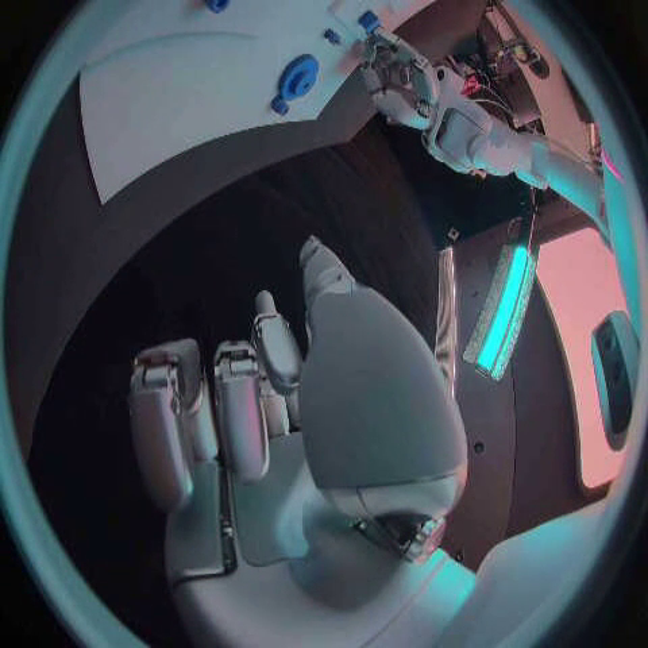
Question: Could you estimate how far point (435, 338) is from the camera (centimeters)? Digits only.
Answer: 194.1

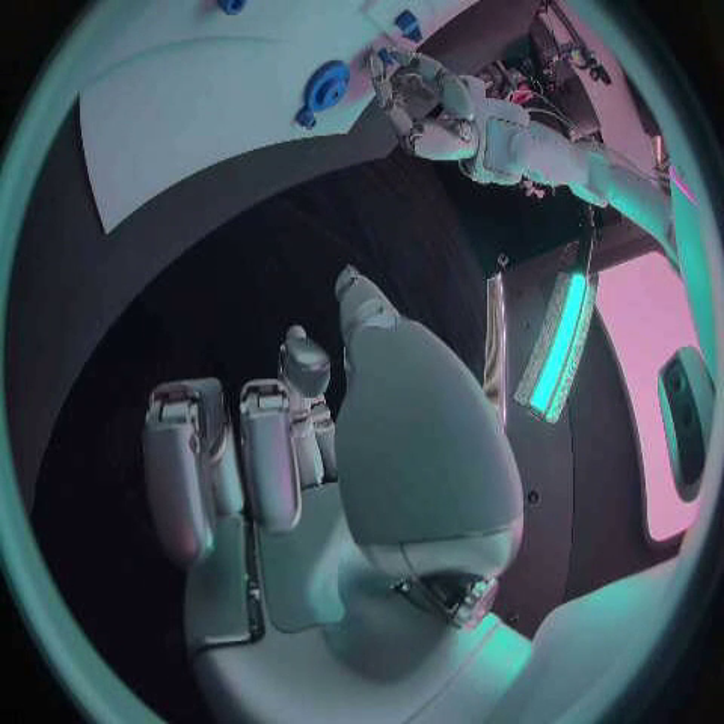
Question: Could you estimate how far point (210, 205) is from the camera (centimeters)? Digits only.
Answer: 19.0

